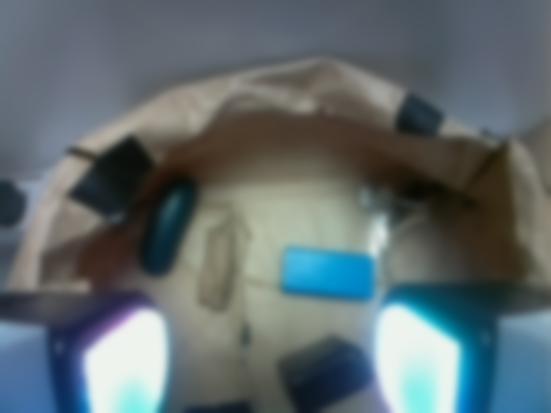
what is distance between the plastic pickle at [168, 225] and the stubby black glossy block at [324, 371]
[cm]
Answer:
13.7cm
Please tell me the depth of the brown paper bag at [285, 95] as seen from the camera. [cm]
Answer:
14.7cm
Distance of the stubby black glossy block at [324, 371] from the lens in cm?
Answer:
15.6cm
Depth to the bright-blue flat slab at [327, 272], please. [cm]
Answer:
19.4cm
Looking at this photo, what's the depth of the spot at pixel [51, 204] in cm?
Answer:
11.5cm
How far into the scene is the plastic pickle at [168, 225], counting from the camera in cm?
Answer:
20.1cm
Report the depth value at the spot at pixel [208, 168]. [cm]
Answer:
21.5cm
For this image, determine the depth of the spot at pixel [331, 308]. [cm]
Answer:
19.9cm
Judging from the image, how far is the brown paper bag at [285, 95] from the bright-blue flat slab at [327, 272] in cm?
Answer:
11.8cm
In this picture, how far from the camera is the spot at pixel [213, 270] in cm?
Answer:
19.7cm
